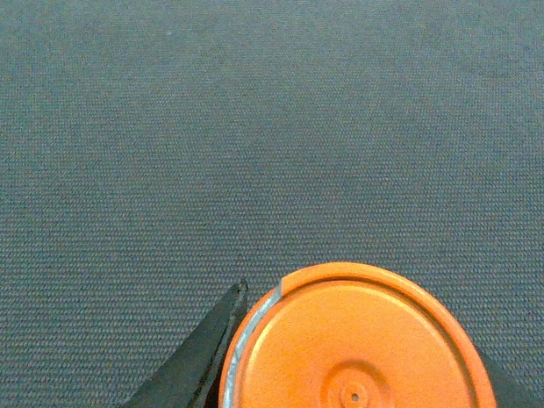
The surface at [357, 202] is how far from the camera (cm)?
About 16.6 cm.
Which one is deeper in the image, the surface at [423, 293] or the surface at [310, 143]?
The surface at [310, 143].
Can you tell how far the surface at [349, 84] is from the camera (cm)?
About 21.0 cm.
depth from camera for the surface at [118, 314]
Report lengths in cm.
About 14.1 cm.
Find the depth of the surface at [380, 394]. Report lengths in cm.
About 6.0 cm.
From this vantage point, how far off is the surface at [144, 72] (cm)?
About 21.9 cm.
